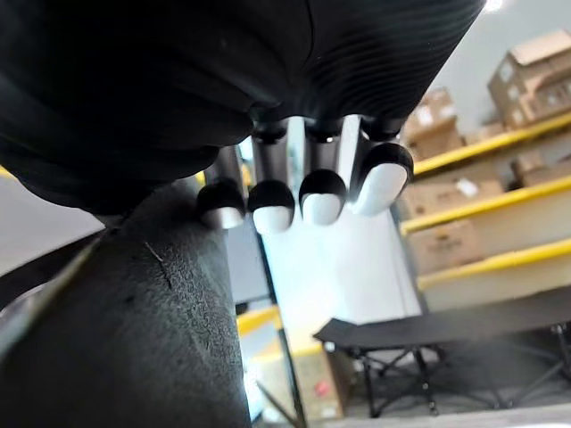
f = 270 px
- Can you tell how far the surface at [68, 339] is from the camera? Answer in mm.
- ~40 mm
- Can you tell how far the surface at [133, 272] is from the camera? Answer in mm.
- ~61 mm
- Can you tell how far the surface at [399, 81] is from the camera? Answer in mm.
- ~74 mm
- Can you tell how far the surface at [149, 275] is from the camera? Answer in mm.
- ~65 mm
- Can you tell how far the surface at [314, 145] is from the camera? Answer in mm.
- ~111 mm
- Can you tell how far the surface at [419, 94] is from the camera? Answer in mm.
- ~81 mm
